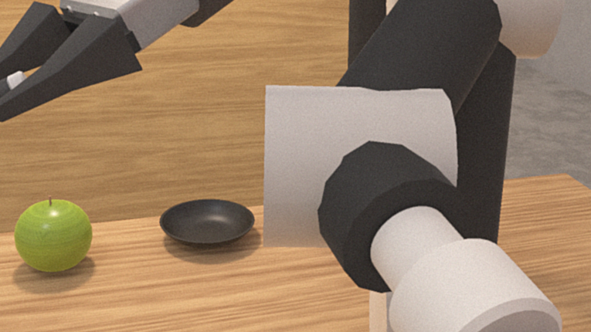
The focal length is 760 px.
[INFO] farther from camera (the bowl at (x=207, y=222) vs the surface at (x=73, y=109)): surface at (x=73, y=109)
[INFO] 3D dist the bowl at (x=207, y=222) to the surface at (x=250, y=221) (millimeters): 61
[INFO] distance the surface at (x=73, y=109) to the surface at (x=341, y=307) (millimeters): 618
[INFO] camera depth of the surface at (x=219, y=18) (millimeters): 1209
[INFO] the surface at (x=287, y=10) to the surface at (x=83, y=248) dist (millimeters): 581
